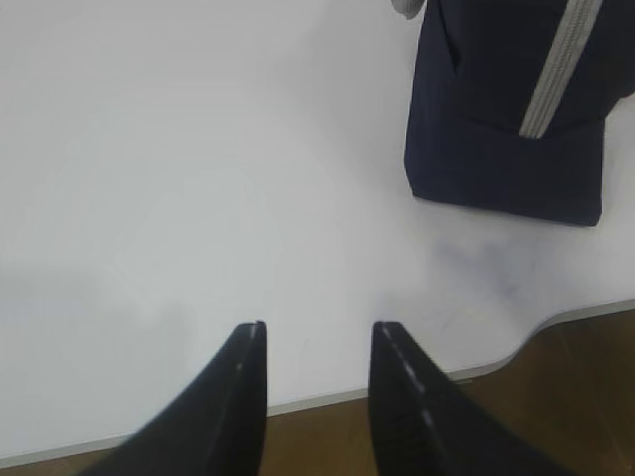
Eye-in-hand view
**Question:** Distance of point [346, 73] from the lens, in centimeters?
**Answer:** Roughly 52.4 cm.

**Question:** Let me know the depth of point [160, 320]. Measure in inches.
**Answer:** Roughly 15.1 in.

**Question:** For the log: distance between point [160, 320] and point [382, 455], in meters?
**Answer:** Roughly 0.304 m.

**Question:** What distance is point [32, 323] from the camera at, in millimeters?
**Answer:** Roughly 386 mm.

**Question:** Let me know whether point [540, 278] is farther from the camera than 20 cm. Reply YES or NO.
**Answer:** YES.

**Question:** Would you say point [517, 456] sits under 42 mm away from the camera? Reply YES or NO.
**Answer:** NO.

